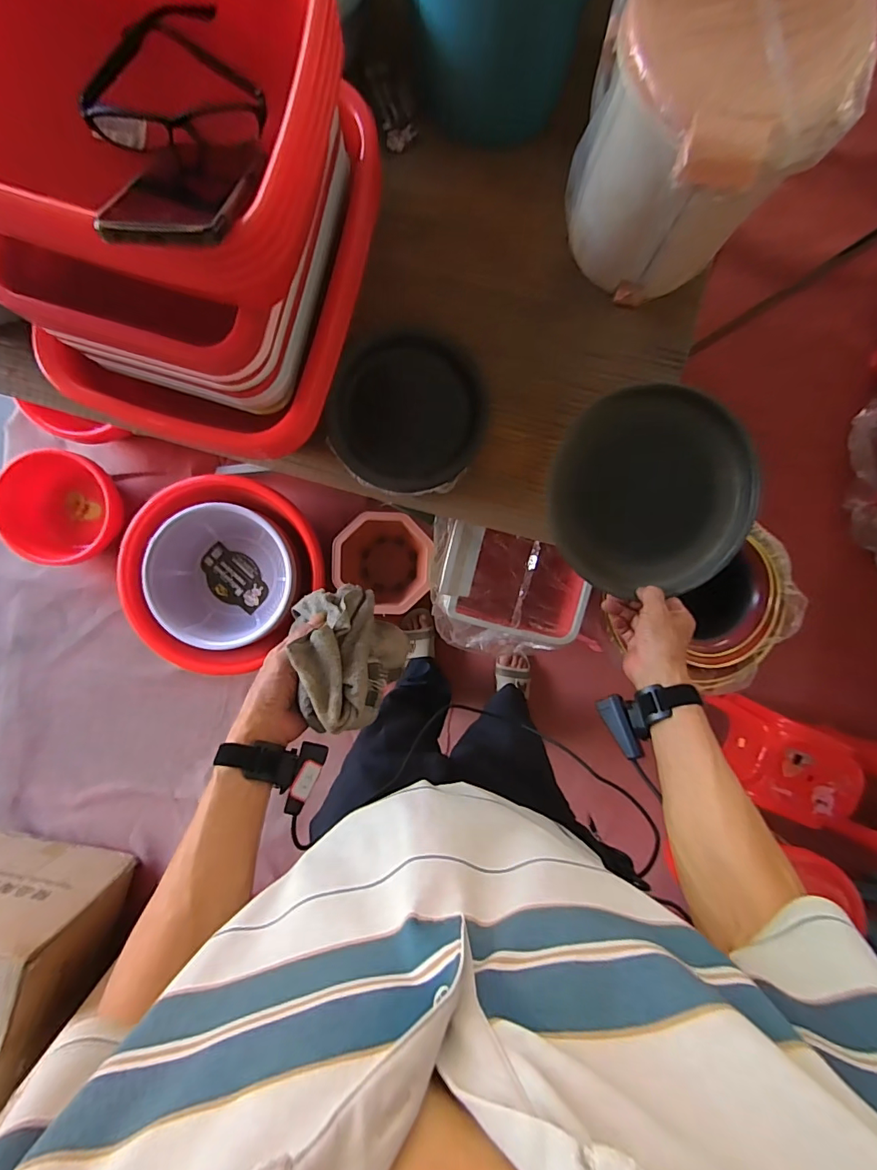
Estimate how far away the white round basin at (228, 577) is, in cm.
119.2
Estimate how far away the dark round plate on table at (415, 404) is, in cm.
65.4
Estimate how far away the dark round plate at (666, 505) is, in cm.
56.7
